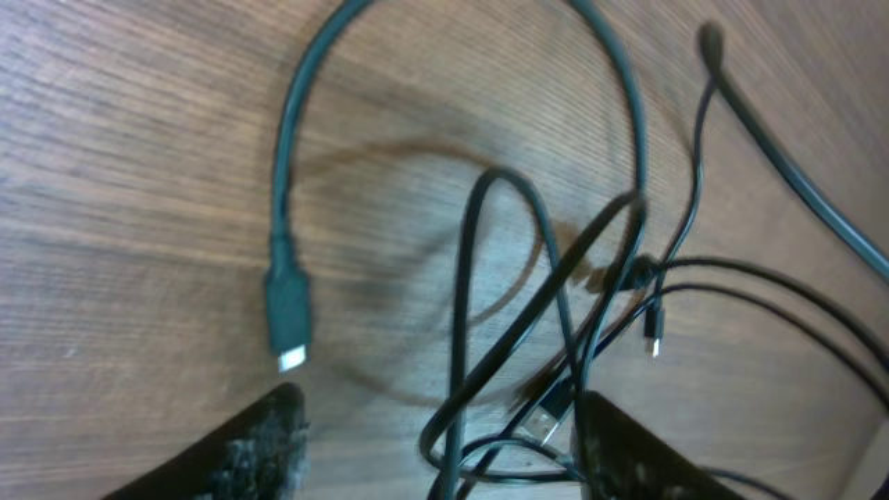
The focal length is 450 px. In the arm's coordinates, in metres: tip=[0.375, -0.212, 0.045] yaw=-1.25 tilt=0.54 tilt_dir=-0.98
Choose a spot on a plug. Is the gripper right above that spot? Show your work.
Plug: at (288, 297)
Where the gripper would land: (348, 305)
Error right in the image ≈ -0.019 m
Error up in the image ≈ 0.009 m
Image right, in the arm's axes = (cos(yaw), sin(yaw)) = (cos(-1.25), sin(-1.25)) = (0.315, -0.949)
Image up, in the arm's axes = (-sin(yaw), cos(yaw)) = (0.949, 0.315)
Move = error right × image right + error up × image up = -0.019 × (0.315, -0.949) + 0.009 × (0.949, 0.315) = (0.003, 0.021) m
New position = tip + move = (0.375, -0.212) + (0.003, 0.021) = (0.378, -0.191) m
Distance to move = √(0.003² + 0.021²) = 0.021 m
Lined up (within 0.02 m)? 0.021 ≥ 0.02, so no
